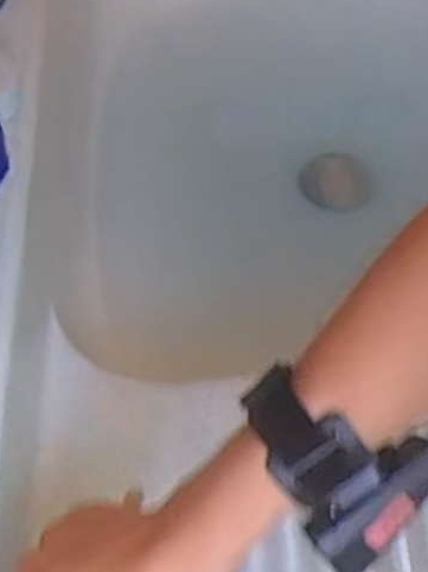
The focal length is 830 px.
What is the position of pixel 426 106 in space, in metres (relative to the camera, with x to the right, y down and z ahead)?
(0.237, -0.197, 0.944)

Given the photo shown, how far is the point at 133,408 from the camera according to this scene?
1.597 ft

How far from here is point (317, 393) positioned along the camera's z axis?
1.017 feet

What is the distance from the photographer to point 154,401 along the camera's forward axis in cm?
48.9

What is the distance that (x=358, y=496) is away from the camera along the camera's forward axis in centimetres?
33.3

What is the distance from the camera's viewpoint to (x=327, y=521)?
0.336 m

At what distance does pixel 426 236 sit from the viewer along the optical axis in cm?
30.5

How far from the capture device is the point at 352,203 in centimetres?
76.0

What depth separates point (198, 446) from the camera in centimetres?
47.0

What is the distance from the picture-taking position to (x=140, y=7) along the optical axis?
825 mm

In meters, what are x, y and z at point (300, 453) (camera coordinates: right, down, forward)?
(0.033, 0.064, 0.308)

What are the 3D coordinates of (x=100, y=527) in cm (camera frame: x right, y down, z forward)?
(-4.9, 10.4, 35.0)
